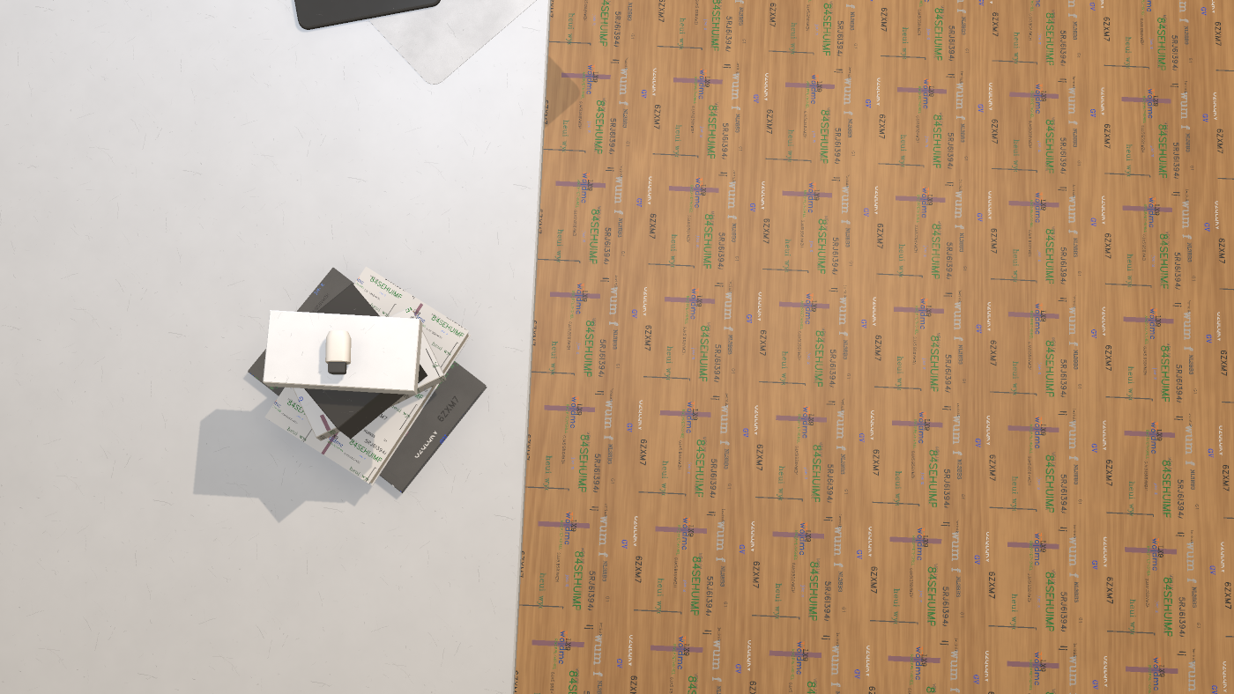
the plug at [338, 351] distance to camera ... 1.60 meters
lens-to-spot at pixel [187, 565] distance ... 1.76 meters
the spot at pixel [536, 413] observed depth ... 2.56 meters
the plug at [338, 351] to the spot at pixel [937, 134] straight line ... 1.33 meters
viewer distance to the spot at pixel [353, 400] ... 1.64 meters
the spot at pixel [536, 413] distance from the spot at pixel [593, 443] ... 0.10 meters
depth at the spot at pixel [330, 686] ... 1.74 meters
